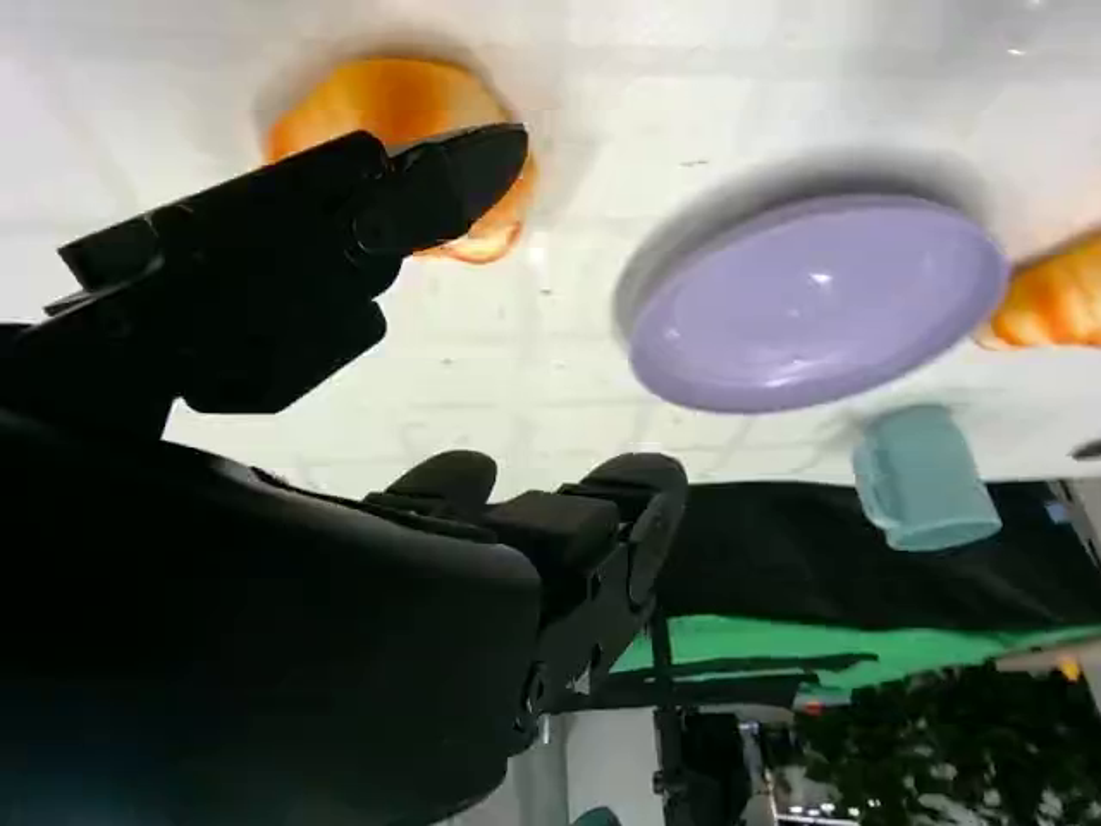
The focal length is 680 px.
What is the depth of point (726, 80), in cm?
24.9
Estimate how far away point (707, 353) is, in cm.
40.7
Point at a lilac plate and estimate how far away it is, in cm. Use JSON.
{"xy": [823, 296], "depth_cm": 37.2}
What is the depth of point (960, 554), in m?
0.977
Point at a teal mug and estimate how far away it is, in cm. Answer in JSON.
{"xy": [919, 486], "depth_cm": 50.2}
